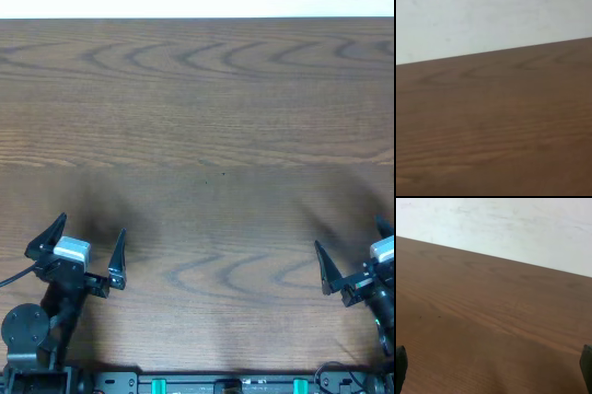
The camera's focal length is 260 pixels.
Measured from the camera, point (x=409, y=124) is 402 millimetres away.
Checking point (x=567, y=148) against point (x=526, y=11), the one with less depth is point (x=567, y=148).
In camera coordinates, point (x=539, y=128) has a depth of 374 millimetres.
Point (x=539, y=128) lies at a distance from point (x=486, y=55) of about 281 millimetres.
